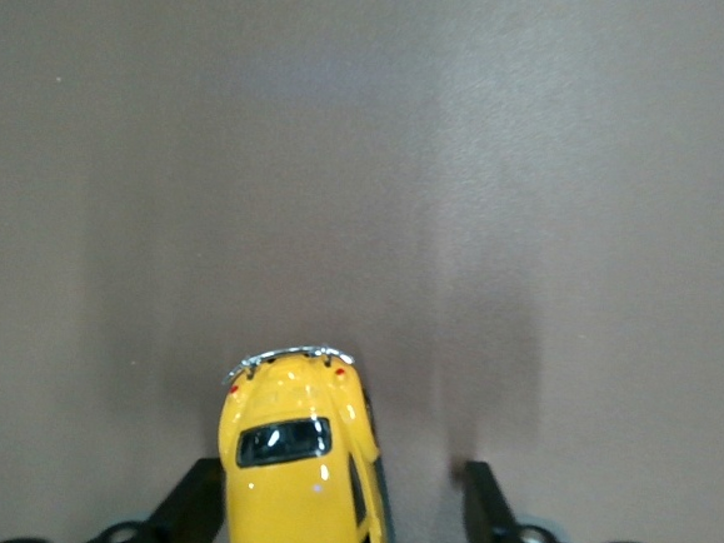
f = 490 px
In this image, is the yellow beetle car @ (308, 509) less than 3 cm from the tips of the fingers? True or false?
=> False
